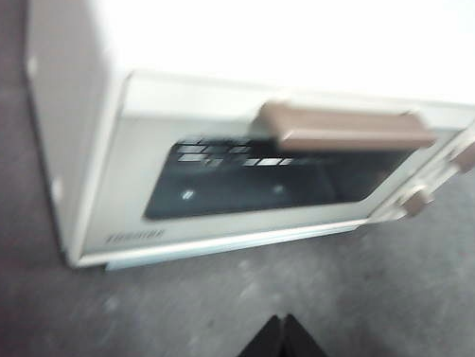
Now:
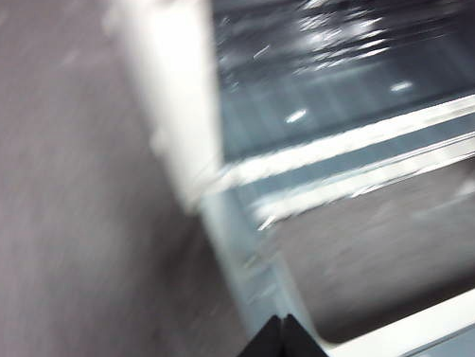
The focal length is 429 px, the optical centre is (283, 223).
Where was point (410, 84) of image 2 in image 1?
[283, 188]
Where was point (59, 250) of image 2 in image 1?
out of view
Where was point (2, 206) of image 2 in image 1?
out of view
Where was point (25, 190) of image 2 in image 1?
out of view
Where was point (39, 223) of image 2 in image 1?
out of view
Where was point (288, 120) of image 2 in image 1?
[183, 195]
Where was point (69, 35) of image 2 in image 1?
out of view
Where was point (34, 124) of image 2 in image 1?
out of view
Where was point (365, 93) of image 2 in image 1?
[251, 187]
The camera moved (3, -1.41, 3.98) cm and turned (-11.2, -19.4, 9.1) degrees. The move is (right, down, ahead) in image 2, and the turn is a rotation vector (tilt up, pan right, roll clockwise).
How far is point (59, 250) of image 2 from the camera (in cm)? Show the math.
In image 1: out of view, so can't triangulate
Estimated depth ~ 30.7 cm
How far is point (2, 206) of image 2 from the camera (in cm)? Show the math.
In image 1: out of view, so can't triangulate
Estimated depth ~ 31.8 cm
